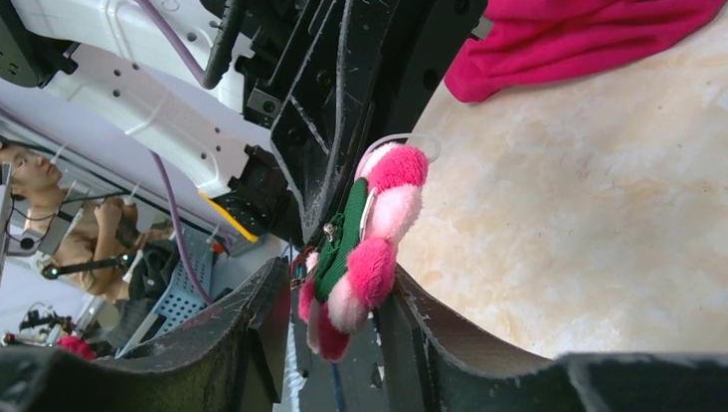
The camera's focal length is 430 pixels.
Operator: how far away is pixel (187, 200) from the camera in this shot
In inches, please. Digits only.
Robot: 33.4
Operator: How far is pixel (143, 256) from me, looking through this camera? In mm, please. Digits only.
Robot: 805
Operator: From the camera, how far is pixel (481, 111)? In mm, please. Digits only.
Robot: 430
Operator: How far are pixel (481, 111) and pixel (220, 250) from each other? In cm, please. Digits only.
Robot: 66.3
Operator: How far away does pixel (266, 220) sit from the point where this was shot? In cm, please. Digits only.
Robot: 52.0
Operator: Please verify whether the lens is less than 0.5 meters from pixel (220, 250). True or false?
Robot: False.
